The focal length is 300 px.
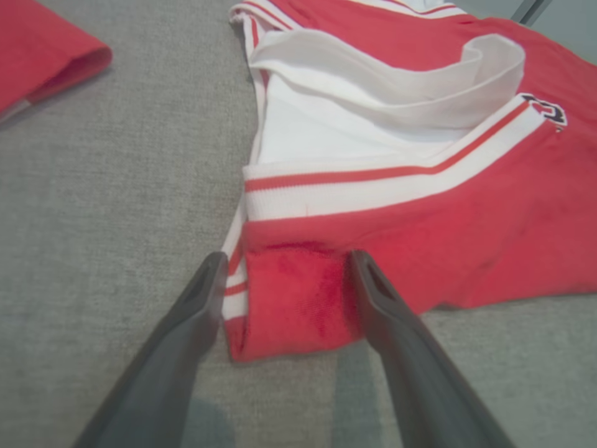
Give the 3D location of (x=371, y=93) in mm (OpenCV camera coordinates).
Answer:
(35, -62, 147)

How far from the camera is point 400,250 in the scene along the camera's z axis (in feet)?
0.38

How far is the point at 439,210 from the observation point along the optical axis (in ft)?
0.41

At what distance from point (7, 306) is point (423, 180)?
0.15m

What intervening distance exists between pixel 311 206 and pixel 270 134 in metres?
0.04

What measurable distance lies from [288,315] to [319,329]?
11 mm

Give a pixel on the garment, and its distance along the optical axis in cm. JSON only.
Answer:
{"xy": [288, 305], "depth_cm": 9.7}

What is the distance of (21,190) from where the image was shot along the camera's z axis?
3.76 inches

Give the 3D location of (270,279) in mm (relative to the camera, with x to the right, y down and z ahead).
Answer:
(-9, 18, 99)

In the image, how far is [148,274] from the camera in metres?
0.09

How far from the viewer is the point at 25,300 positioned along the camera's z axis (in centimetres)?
8.2

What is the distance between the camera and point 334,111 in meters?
0.14

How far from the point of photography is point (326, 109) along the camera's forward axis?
0.456ft

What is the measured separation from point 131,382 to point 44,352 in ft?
0.13

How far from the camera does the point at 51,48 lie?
109 mm

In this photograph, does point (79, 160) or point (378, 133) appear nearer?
point (79, 160)

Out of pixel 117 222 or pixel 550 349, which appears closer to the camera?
pixel 117 222

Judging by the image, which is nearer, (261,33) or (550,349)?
(550,349)
